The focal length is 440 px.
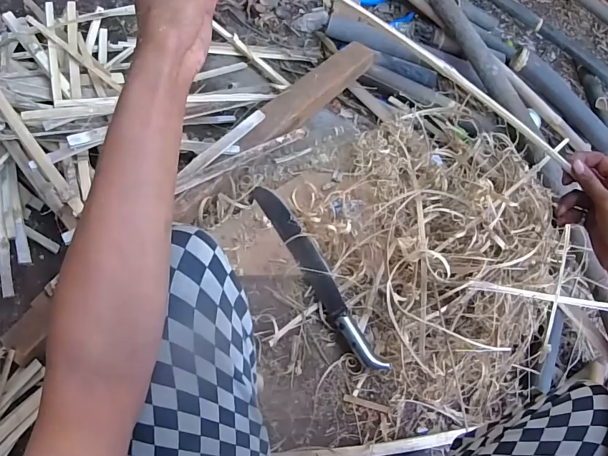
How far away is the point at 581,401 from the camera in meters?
0.379

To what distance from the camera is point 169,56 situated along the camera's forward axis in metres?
0.300

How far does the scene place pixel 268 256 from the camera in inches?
30.11

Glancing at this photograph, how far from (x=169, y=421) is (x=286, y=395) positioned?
372 mm

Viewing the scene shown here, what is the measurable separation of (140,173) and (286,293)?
0.490m

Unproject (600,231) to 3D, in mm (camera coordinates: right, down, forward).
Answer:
(324, 11, 402)

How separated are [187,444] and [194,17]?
35.4 cm

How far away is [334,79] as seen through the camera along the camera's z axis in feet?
3.086

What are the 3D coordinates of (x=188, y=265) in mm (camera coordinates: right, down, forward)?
(-95, 32, 354)

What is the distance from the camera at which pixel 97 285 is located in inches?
10.83

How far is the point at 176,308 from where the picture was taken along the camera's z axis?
13.57 inches

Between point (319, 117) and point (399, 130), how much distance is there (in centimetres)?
18.0

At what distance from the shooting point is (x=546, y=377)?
794mm

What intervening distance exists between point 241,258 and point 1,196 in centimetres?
43.5

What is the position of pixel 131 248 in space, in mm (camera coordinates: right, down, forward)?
(-121, 16, 294)

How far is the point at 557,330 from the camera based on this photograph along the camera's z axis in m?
0.837

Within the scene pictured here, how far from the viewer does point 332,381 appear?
0.701 m

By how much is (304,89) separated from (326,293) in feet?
1.451
